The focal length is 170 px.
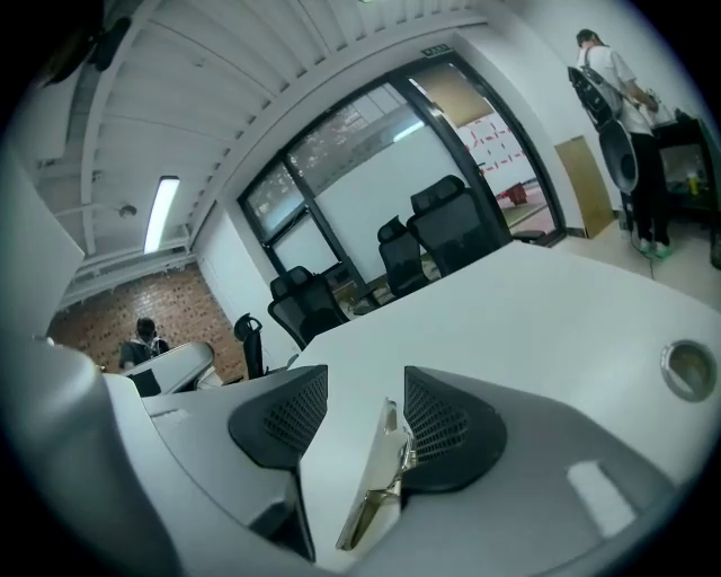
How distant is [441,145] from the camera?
1.317 meters

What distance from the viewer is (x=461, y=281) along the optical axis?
0.401 meters

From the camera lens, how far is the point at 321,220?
5.915 feet

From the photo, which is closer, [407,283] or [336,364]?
[336,364]

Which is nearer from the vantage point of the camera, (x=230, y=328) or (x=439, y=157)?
(x=439, y=157)

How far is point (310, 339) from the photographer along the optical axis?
115.1 cm

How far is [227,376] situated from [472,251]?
3256 millimetres

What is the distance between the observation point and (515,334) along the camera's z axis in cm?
18.8

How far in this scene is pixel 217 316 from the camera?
2.208m

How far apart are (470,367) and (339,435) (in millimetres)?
215

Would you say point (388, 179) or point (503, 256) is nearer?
point (503, 256)

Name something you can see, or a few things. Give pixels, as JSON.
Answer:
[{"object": "grommet", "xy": [687, 369]}, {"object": "person", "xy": [607, 68]}]

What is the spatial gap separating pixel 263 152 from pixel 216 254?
152.6 centimetres

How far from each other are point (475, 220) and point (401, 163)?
1064 millimetres

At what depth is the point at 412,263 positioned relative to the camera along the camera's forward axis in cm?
134.3

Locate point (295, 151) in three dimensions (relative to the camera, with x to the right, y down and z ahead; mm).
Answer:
(-792, -1599, 1649)

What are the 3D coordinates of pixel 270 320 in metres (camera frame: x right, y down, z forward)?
(-1.196, 0.479, 2.049)

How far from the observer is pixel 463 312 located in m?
0.302
